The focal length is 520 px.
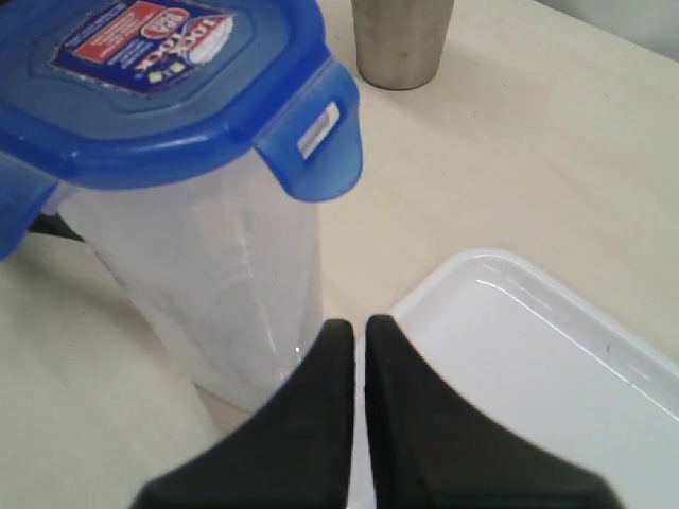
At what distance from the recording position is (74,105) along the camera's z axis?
0.112m

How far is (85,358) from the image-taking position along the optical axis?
10.42 inches

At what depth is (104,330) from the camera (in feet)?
0.901

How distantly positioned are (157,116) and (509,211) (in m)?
0.252

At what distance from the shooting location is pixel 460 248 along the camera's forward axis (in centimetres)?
30.1

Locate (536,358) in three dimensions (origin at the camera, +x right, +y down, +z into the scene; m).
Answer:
(0.097, 0.061, 0.258)

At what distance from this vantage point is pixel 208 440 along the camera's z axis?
23.9 cm

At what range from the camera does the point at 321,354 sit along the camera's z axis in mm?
95

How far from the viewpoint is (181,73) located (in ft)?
0.383

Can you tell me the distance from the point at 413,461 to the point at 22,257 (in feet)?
1.016

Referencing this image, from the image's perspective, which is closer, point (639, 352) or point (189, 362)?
point (189, 362)

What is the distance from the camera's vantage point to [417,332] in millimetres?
267

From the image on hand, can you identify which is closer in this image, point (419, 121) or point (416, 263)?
point (416, 263)

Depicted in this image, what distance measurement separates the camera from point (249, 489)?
0.175ft

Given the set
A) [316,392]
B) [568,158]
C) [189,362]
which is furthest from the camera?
[568,158]

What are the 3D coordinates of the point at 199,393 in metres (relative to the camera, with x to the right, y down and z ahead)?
(-0.067, 0.077, 0.253)

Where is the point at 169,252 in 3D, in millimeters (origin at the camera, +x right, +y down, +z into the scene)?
(-44, 5, 136)

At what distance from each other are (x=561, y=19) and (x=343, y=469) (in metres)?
0.477

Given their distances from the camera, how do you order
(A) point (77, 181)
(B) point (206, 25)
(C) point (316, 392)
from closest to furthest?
(C) point (316, 392)
(A) point (77, 181)
(B) point (206, 25)

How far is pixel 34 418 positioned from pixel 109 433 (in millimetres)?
38

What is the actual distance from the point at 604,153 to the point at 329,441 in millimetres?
340

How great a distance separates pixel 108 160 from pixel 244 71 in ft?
0.115
